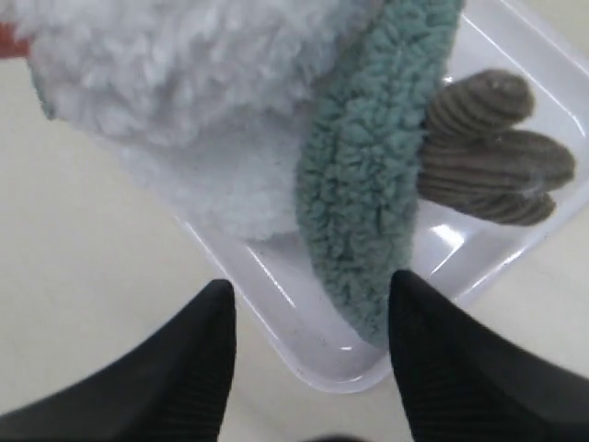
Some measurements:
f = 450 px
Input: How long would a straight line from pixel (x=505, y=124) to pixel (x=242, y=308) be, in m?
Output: 0.177 m.
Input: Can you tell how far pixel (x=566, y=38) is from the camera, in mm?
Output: 221 mm.
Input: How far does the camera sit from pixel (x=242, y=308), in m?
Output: 0.240 m.
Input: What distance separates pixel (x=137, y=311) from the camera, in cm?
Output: 25.4 cm.
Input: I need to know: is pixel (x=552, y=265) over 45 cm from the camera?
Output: No.
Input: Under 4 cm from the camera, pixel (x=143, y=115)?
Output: No.
